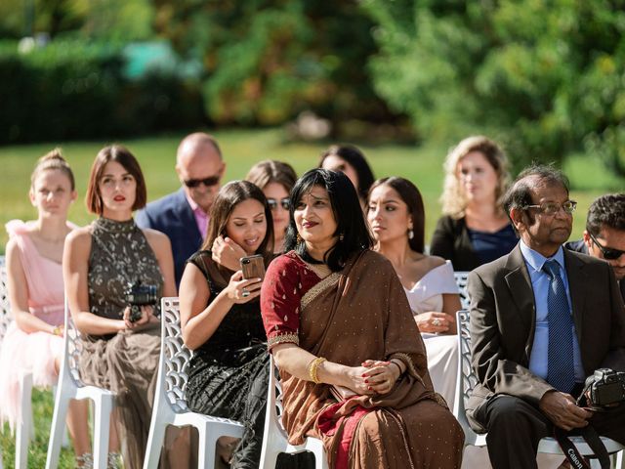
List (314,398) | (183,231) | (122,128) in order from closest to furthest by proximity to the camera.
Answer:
(314,398), (183,231), (122,128)

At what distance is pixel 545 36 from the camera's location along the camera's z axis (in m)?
29.2

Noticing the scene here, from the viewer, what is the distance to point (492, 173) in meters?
14.3

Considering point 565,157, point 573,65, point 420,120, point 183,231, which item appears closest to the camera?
point 183,231

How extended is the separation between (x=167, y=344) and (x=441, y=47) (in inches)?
997

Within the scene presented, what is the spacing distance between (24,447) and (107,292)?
933 millimetres

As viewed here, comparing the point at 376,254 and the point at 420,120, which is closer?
the point at 376,254

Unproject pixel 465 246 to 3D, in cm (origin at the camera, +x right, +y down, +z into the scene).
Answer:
(93, 7, 1378)

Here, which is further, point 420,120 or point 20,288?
point 420,120

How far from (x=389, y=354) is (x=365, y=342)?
0.11 m

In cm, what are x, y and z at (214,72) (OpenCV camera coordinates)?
(-266, -438, 6128)

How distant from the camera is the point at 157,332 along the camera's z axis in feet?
37.4

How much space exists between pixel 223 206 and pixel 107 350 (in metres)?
1.02

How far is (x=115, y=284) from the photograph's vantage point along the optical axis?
11828 mm

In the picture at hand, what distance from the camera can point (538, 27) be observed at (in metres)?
29.3

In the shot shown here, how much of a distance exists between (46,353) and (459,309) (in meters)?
2.19

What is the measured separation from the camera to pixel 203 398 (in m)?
10.3

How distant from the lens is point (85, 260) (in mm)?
11781

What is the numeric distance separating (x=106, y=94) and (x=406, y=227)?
156 feet

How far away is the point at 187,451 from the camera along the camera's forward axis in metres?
10.8

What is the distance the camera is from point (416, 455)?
8.63 metres

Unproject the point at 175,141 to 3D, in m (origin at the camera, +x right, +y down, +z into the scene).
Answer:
(-3.49, -2.37, 57.59)

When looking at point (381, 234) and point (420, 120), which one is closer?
point (381, 234)
